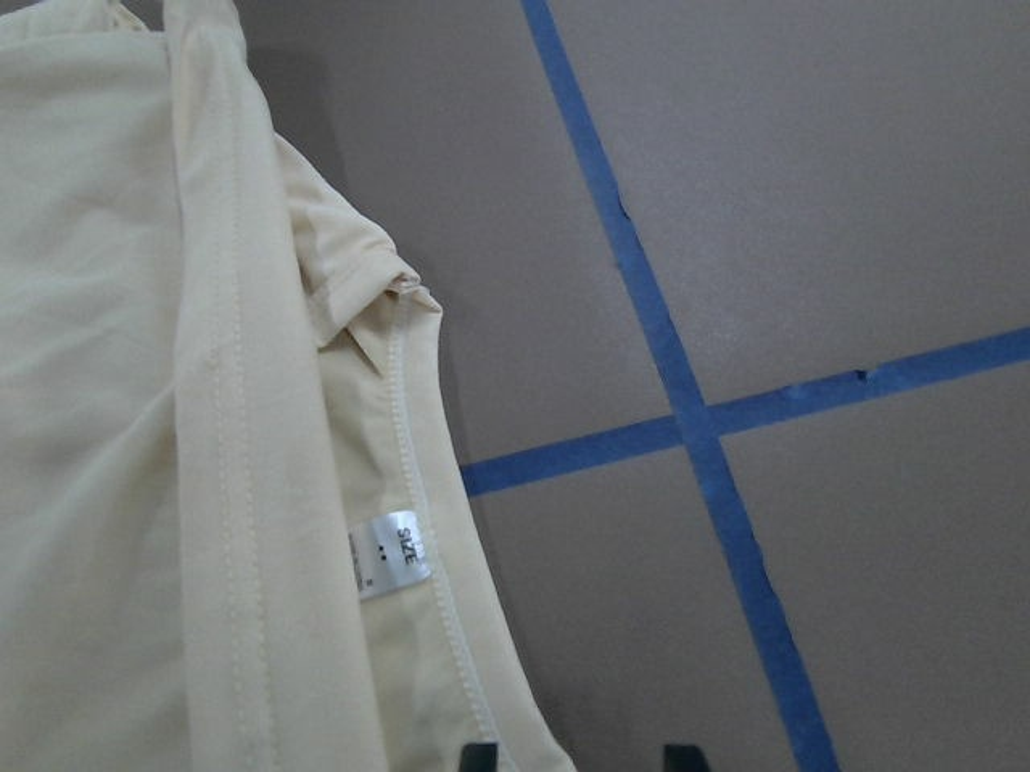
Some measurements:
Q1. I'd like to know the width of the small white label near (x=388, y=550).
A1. 1.9 cm

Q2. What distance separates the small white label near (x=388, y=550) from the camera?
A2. 20.1 cm

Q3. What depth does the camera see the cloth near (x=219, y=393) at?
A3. 21.2 cm

